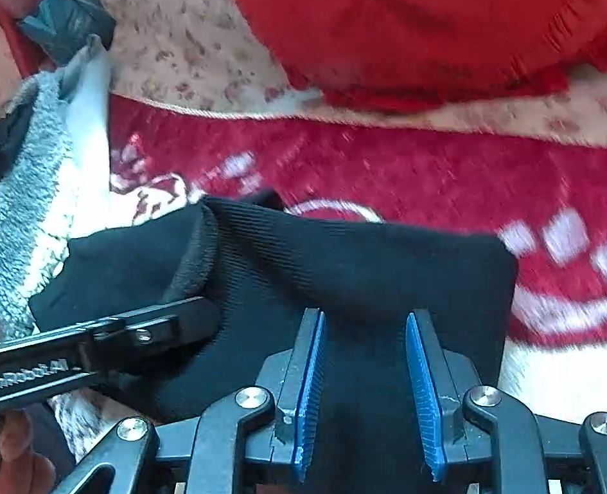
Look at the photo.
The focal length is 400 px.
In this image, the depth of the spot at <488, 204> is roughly 20 centimeters.
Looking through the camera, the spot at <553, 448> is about 6 centimeters away.
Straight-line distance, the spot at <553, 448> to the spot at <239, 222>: 15 centimeters.
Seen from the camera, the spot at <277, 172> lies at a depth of 32 centimeters.
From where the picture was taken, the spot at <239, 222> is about 18 centimeters away.
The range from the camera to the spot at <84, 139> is 49 centimeters.
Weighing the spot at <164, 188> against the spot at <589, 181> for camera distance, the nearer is the spot at <589, 181>.
